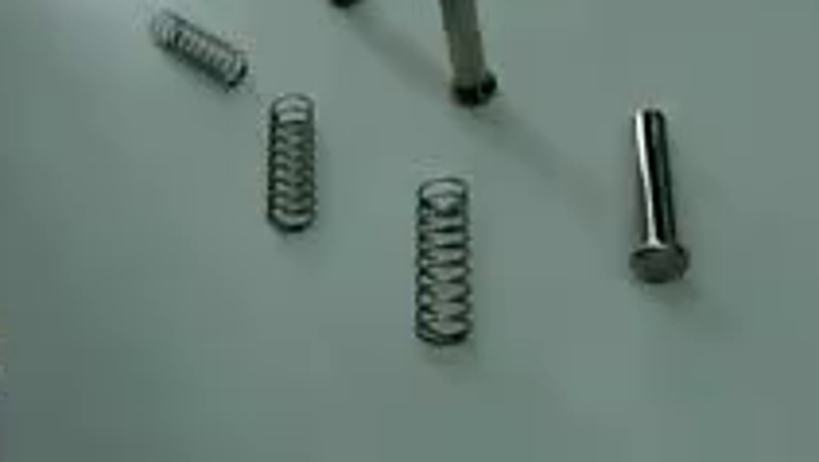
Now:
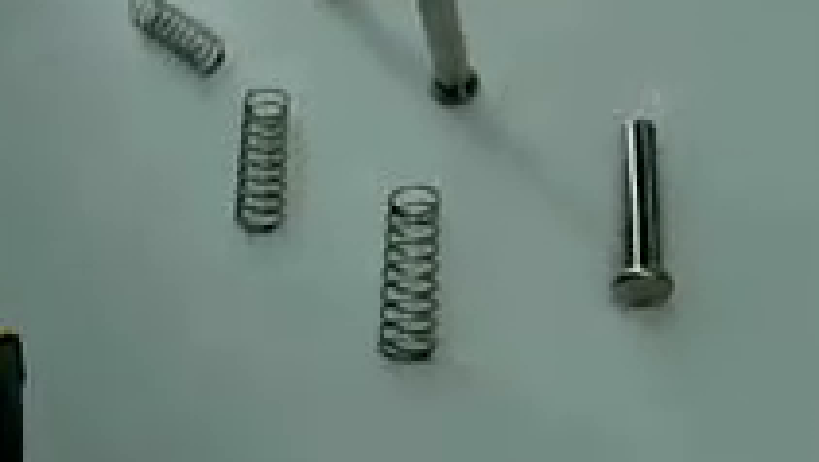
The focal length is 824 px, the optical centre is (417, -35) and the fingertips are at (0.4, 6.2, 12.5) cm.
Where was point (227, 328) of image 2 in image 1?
[259, 322]
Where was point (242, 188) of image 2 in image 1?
[272, 190]
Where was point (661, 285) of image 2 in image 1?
[677, 259]
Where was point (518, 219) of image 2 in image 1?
[537, 211]
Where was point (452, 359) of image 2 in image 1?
[482, 341]
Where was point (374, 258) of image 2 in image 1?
[406, 248]
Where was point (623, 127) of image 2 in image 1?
[633, 117]
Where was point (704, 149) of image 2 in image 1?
[711, 139]
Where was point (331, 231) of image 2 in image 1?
[357, 228]
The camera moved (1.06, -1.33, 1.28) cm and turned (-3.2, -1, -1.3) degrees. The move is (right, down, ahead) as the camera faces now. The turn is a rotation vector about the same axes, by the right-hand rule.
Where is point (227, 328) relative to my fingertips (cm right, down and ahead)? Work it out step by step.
Match in image 1: (259, 322)
Lens distortion: large, but it has little effect on this depth
With the camera's turn undone = (259, 322) rotated by (3.2, 1, 1.3) degrees = (270, 264)
Shift in y = 264 - 328 = -64 px
Pixels from centre = 264 - (-35) = 299 px
Depth = (focal length * move down - pixels from centre * move ahead) / shift = (824 * (-1.33) - 299 * 1.28) / (-64) = (-1095.92 - 382.72) / (-64) = -1478.64 / (-64) = 23.1 cm
Right of the camera ~ -5.9 cm
Down from the camera ~ 11.1 cm
Offset = (right, down, depth) - fingertips = (-5.9, 11.1, 23.1) - (0.4, 6.2, 12.5) = (-6.3, 4.9, 10.6) cm
If I closed now, would that point be between the fingertips? no
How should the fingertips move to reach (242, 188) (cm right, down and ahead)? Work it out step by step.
Match in image 1: (272, 190)
Lens distortion: small
With the camera's turn undone = (272, 190) rotated by (3.2, 1, 1.3) degrees = (284, 138)
Shift in y = 138 - 188 = -50 px
Pixels from centre = 138 - (-35) = 173 px
Depth = (focal length * move down - pixels from centre * move ahead) / shift = (824 * (-1.33) - 173 * 1.28) / (-50) = (-1095.92 - 221.44) / (-50) = -1317.36 / (-50) = 26.3 cm
Right of the camera ~ -5.9 cm
Down from the camera ~ 7.4 cm
Offset = (right, down, depth) - fingertips = (-5.9, 7.4, 26.3) - (0.4, 6.2, 12.5) = (-6.3, 1.2, 13.8) cm
If I closed now, would that point be between the fingertips? no
